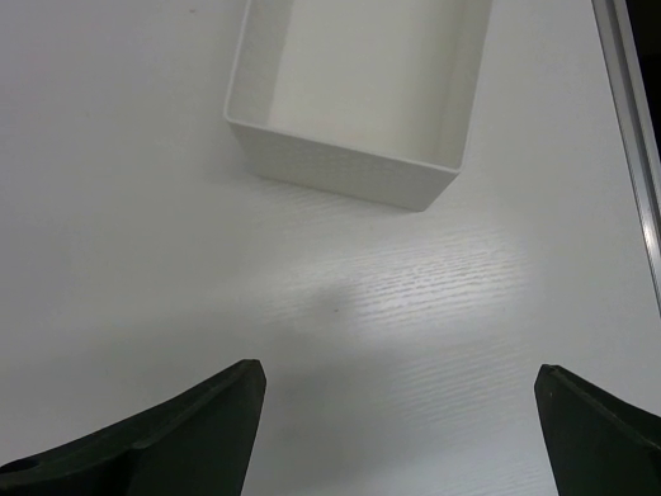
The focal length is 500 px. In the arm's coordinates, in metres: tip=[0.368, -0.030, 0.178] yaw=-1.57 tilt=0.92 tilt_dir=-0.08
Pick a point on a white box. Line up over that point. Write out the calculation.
White box: at (333, 164)
Where the gripper would land: (367, 350)
Offset right in the image ≈ -0.022 m
Offset up in the image ≈ 0.104 m
Image right, in the arm's axes = (cos(yaw), sin(yaw)) = (cos(-1.57), sin(-1.57)) = (0.001, -1.000)
Image up, in the arm's axes = (-sin(yaw), cos(yaw)) = (1.000, 0.001)
Move = offset right × image right + offset up × image up = -0.022 × (0.001, -1.000) + 0.104 × (1.000, 0.001) = (0.104, 0.022) m
Goal = tip + move = (0.368, -0.030) + (0.104, 0.022) = (0.472, -0.008) m
Length of the move = √(0.104² + 0.022²) = 0.106 m
Lined up before moving (within 0.02 m)? 0.106 ≥ 0.02, so no
